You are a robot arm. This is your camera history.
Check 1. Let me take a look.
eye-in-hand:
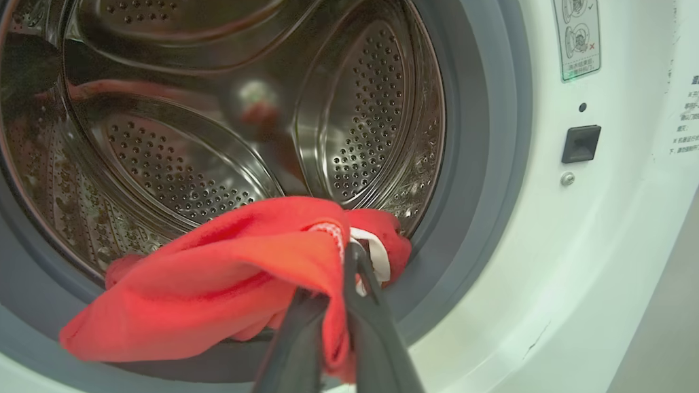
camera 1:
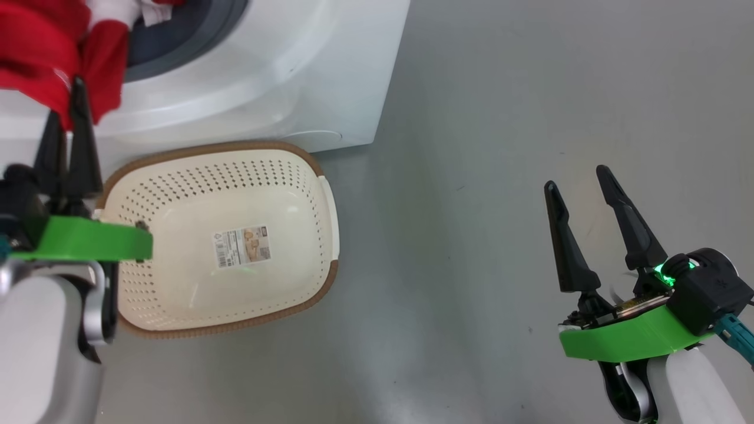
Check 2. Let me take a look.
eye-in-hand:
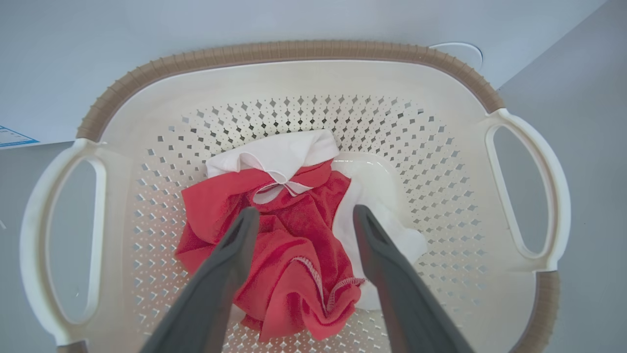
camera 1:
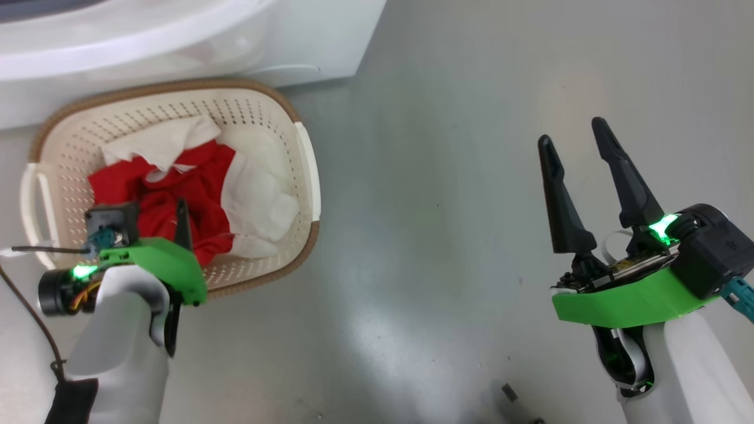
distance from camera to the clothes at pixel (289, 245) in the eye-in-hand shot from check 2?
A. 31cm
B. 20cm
B
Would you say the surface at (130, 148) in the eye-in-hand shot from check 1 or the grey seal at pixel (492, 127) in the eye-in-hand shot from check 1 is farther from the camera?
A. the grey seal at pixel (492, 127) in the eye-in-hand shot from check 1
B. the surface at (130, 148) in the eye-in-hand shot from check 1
B
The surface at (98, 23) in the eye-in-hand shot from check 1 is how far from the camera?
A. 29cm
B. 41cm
B
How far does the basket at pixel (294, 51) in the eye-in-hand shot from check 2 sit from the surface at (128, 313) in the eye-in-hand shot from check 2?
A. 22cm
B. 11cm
A
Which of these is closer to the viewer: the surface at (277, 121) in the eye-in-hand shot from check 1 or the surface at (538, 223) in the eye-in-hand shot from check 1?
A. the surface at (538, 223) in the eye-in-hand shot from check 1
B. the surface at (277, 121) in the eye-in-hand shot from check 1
A
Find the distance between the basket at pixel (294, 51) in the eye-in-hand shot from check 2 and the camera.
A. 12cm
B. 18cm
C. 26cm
B
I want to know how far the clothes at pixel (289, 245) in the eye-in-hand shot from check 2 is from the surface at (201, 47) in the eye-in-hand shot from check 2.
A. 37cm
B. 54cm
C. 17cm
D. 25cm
C
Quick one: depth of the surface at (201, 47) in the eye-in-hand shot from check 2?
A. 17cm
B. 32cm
A
